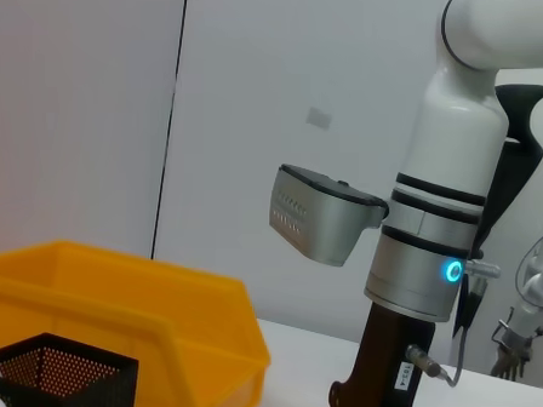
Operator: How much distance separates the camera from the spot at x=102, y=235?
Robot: 85.0 cm.
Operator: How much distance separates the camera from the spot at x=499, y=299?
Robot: 255.2 cm.
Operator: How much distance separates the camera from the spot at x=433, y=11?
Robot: 86.3 cm.
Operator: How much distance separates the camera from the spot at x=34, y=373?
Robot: 46.5 cm.
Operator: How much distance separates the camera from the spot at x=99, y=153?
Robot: 80.8 cm.
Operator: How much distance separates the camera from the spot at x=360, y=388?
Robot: 51.4 cm.
